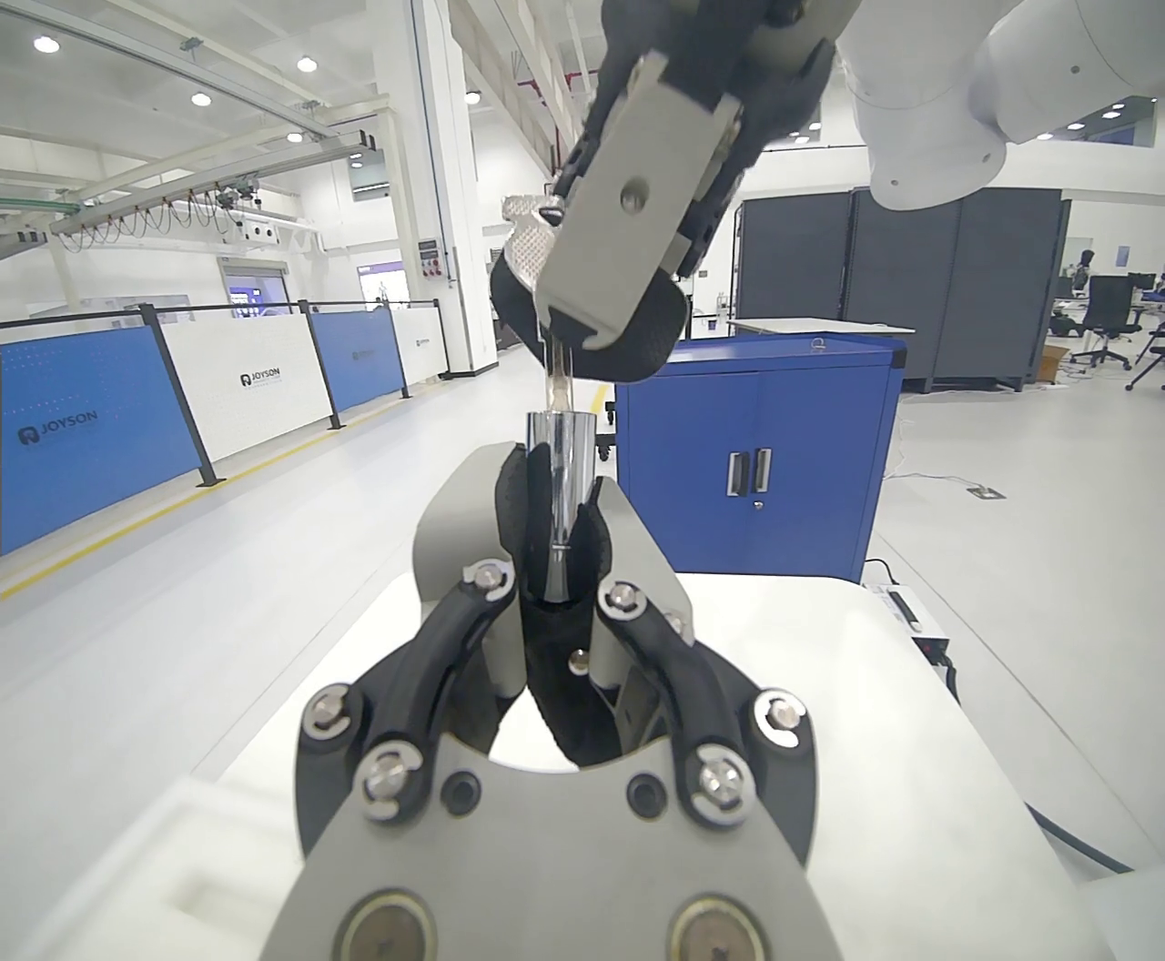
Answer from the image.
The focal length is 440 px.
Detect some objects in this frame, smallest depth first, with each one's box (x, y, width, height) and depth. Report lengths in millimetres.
- blue metal cabinet: [616, 335, 289, 246]; 1002 mm
- dark gray partition: [934, 188, 128, 191]; 2960 mm
- dark gray partition: [843, 189, 117, 190]; 3156 mm
- white barrier panel: [162, 314, 169, 146]; 3248 mm
- dark gray partition: [734, 193, 116, 126]; 3313 mm
- blue barrier panel: [309, 307, 96, 104]; 4525 mm
- white barrier panel: [390, 304, 58, 80]; 5633 mm

